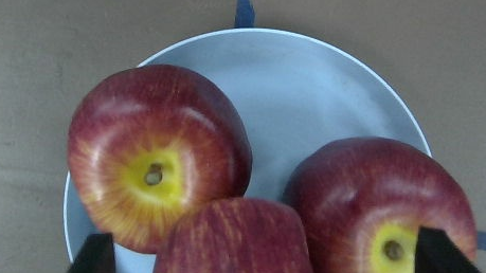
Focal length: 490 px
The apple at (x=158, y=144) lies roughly 2.1 inches from the fingertips.
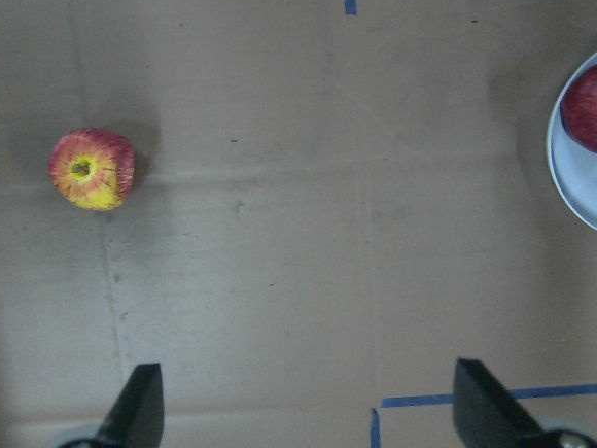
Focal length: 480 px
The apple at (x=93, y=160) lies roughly 11.3 inches from the fingertips.
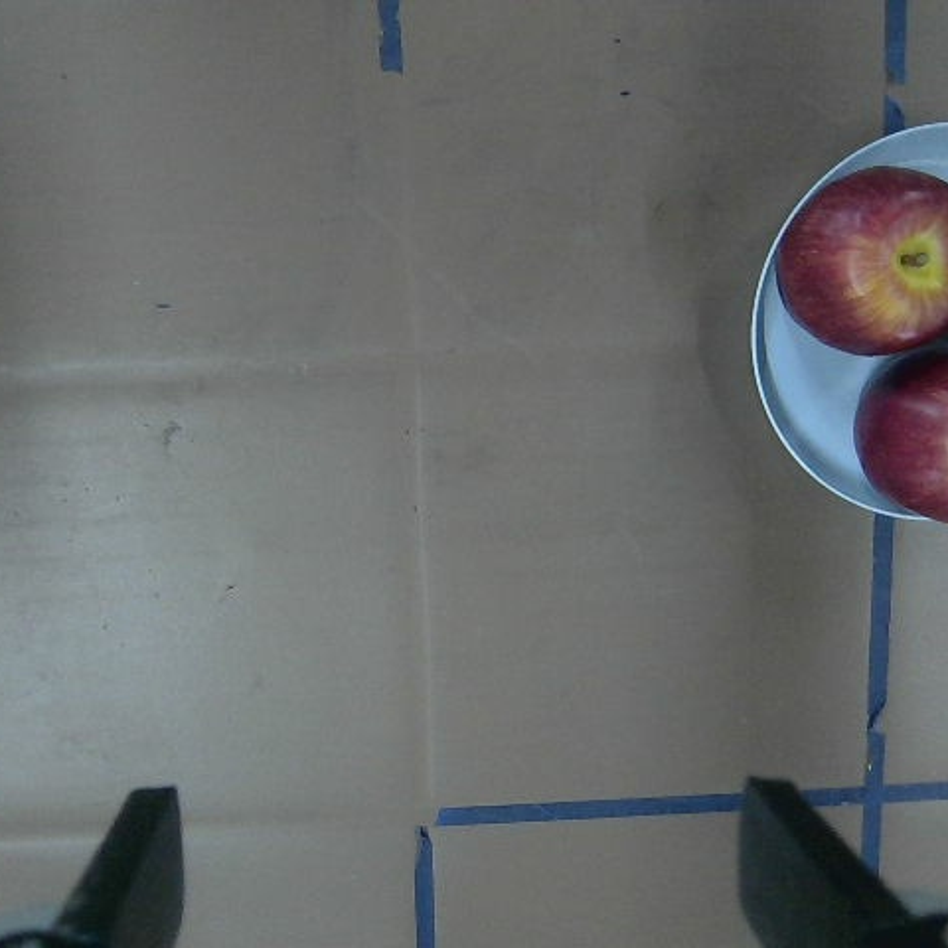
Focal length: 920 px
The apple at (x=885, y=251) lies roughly 12.5 inches from the fingertips.
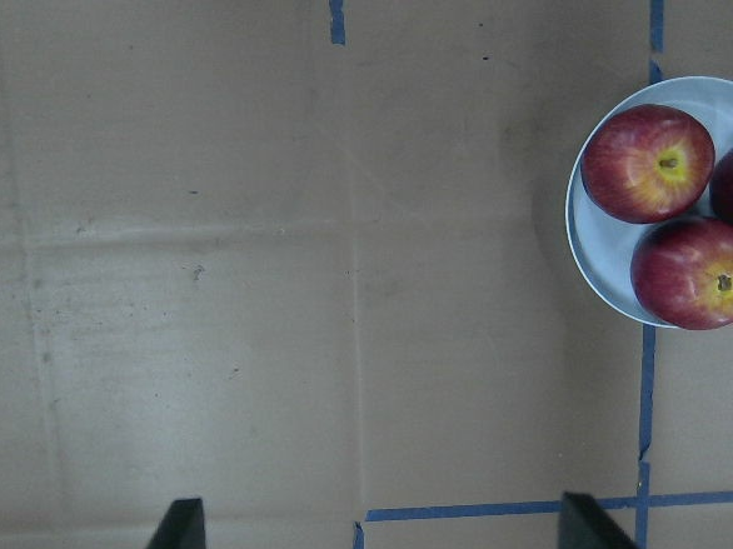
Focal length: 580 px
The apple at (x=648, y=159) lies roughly 12.5 inches from the fingertips.
